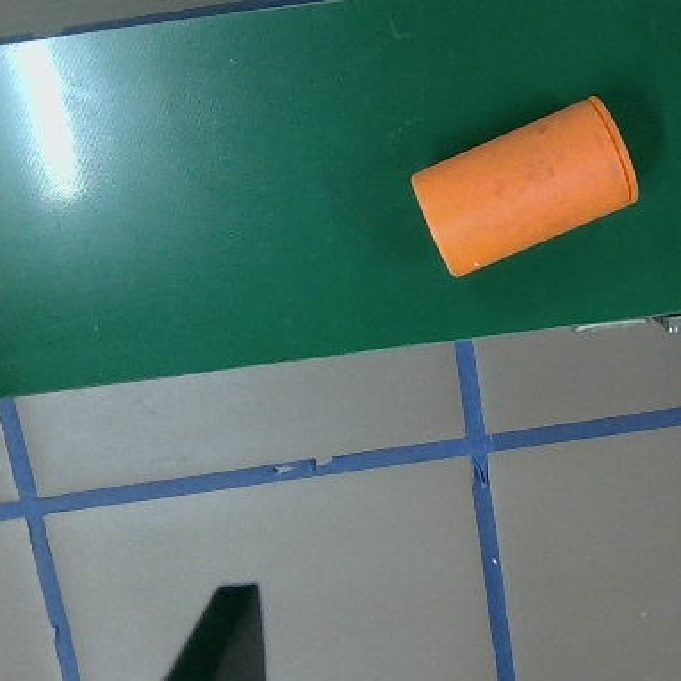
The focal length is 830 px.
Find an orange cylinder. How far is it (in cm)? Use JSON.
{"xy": [557, 173], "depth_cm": 32.8}
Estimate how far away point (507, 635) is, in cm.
46.9
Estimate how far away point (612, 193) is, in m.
0.330
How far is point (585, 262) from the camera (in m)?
0.362
